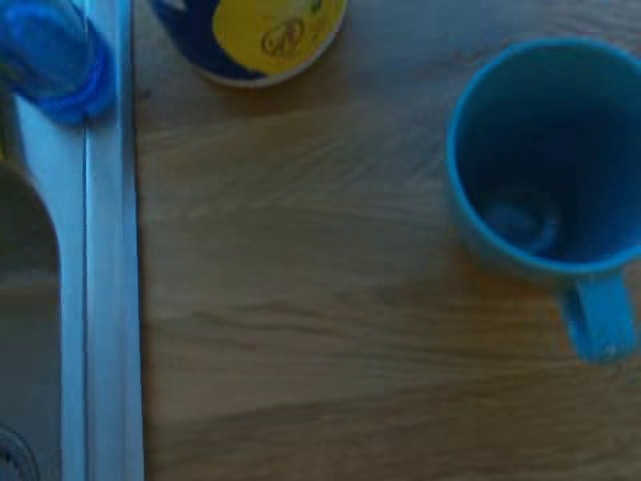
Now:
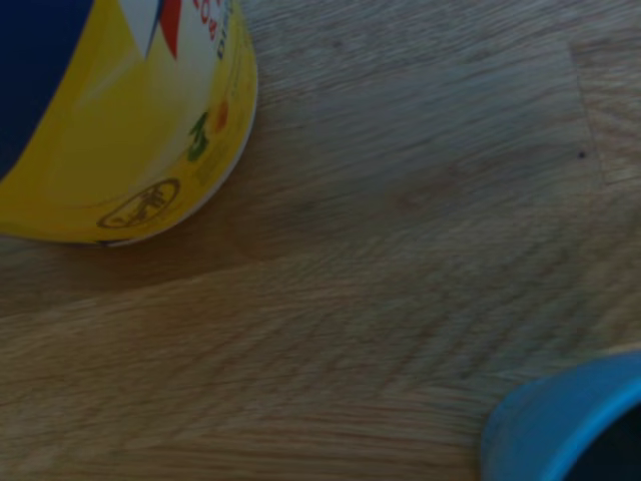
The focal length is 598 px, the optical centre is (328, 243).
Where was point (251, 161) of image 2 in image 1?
[337, 47]
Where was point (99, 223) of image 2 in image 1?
[262, 41]
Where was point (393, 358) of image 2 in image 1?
[413, 161]
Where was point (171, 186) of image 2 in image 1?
[299, 29]
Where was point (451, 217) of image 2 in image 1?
[454, 82]
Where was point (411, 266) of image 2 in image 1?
[428, 109]
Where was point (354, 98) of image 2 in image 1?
[401, 14]
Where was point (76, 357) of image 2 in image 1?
[225, 152]
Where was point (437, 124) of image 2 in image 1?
[450, 30]
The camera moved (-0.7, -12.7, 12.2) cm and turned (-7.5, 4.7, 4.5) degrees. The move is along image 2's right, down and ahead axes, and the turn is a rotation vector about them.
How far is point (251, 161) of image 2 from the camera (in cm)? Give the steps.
Match in image 1: (337, 47)
Lens distortion: small
Corrected for the turn = (337, 47) rotated by (7.5, -4.7, -4.5) degrees = (268, -43)
Disparity in y = -43 - 161 = -204 px
Pixels from centre = -43 - 243 = -286 px
Depth = (focal length * move down - pixels from centre * move ahead) / disparity = (598 * (-12.7) - (-286) * 12.2) / (-204) = (-7594.6 - (-3489.2)) / (-204) = -4105.4 / (-204) = 20.1 cm
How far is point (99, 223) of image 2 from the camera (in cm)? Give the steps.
Match in image 1: (262, 41)
Lens distortion: small
Corrected for the turn = (262, 41) rotated by (7.5, -4.7, -4.5) degrees = (187, -46)
Disparity in y = -46 - 223 = -269 px
Pixels from centre = -46 - 243 = -289 px
Depth = (focal length * move down - pixels from centre * move ahead) / disparity = (598 * (-12.7) - (-289) * 12.2) / (-269) = (-7594.6 - (-3525.8)) / (-269) = -4068.8 / (-269) = 15.1 cm
